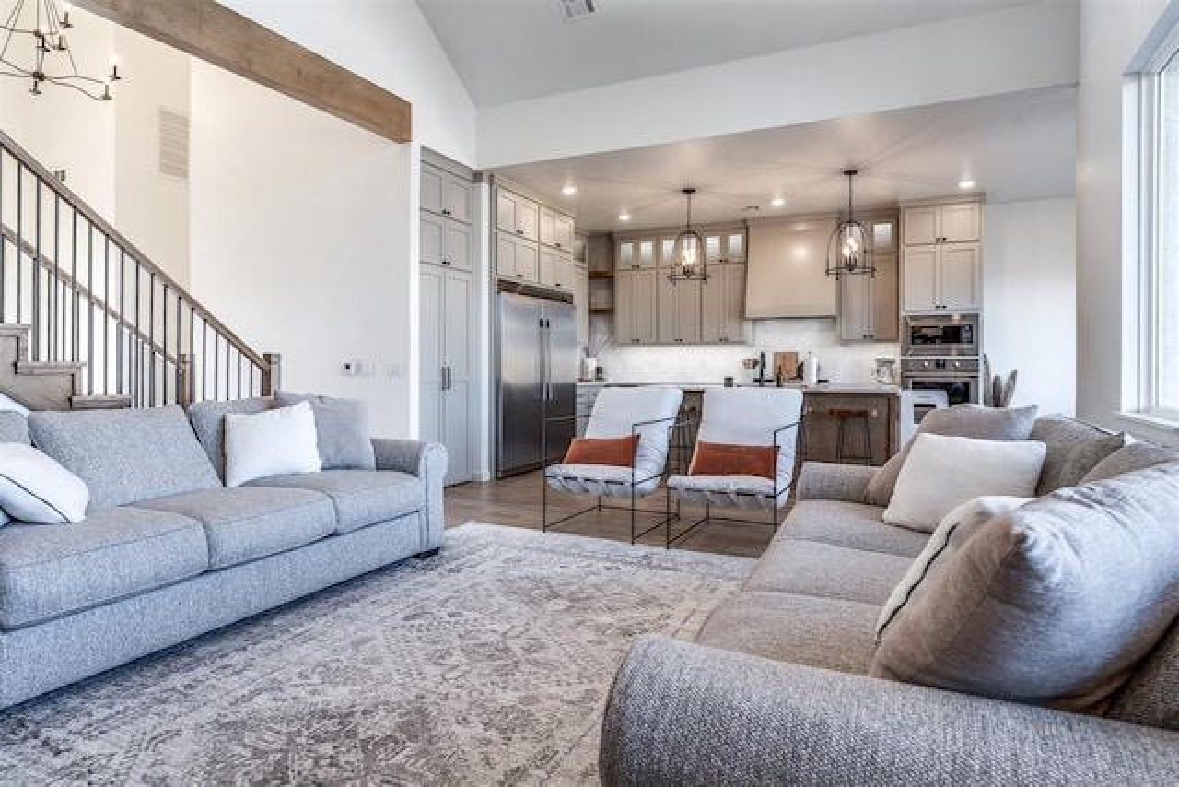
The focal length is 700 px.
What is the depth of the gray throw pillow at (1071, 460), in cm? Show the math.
Endpoints: (1029, 438), (1125, 438)
True span ≈ 30.3 cm
Span in pixels = 1125 - 1029 = 96 px
Depth = focal length × true span / span in pixels = 700 × 30.3 / 96 = 220.9 cm
